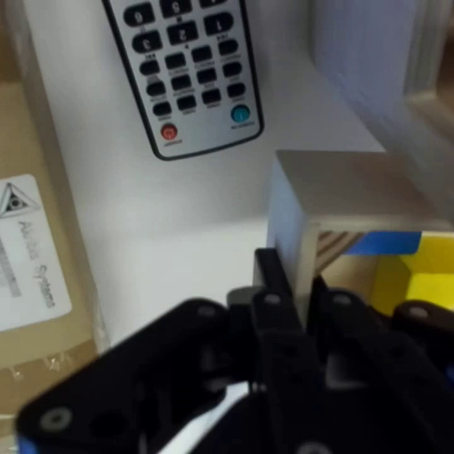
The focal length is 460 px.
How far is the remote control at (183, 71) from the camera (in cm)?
19.3
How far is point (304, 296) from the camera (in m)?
0.138
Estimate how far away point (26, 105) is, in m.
0.161
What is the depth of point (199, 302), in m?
0.122
